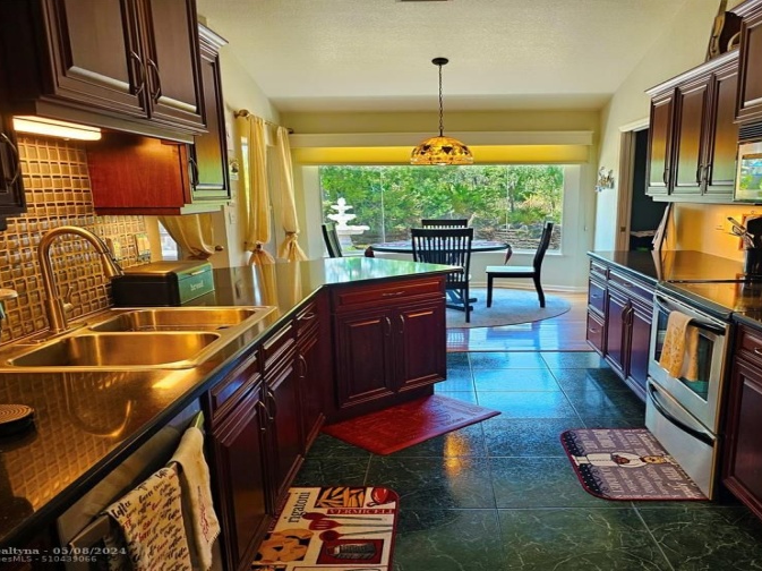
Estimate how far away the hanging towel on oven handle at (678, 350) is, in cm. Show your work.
Edge pixels: (685, 314), (677, 378)
Actual size: about 29.9 cm
Apparent size = sqrt((685 - 677)^2 + (378 - 314)^2) = 64 px
Focal length: about 510 px
Depth = focal length * actual size / apparent size = 510 * 29.9 / 64 = 238.3 cm
